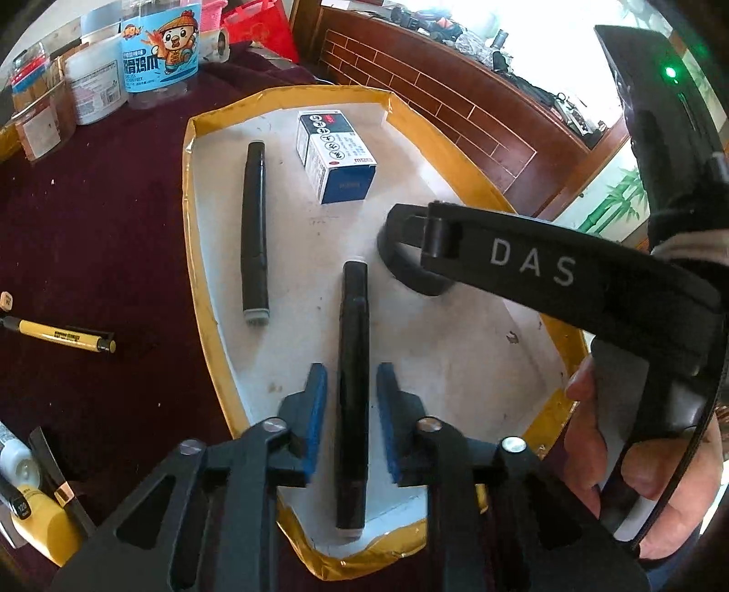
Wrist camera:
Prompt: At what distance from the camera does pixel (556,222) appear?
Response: 0.670 m

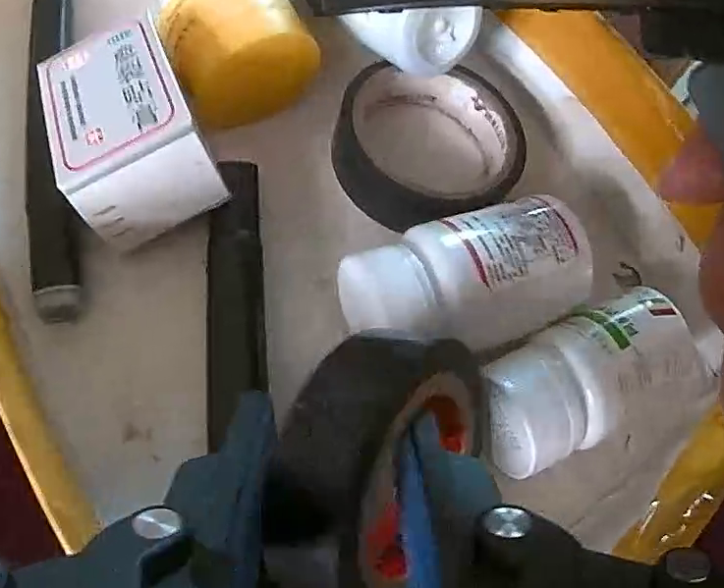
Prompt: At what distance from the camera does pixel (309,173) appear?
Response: 0.176 m

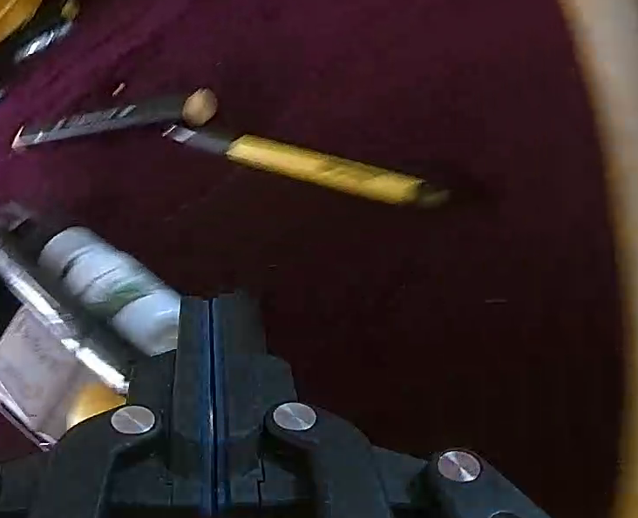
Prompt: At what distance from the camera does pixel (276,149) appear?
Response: 0.214 m

